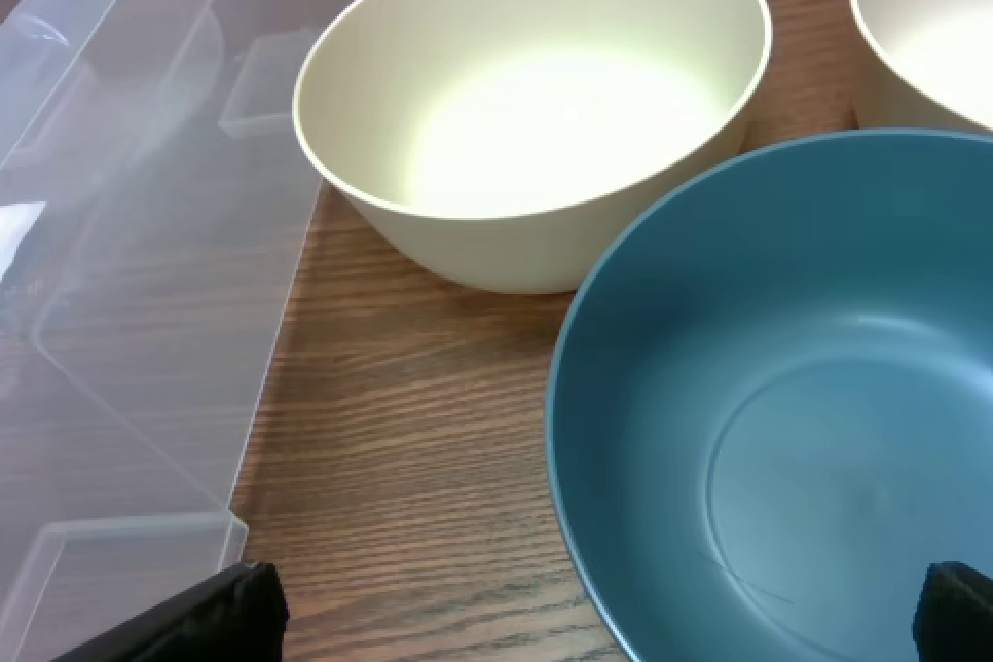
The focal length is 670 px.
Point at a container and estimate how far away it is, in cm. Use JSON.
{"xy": [510, 112], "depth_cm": 29.6}
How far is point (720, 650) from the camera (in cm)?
16.6
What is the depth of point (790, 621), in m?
0.176
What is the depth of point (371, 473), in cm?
21.7
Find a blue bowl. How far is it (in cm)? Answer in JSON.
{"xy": [905, 369], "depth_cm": 21.3}
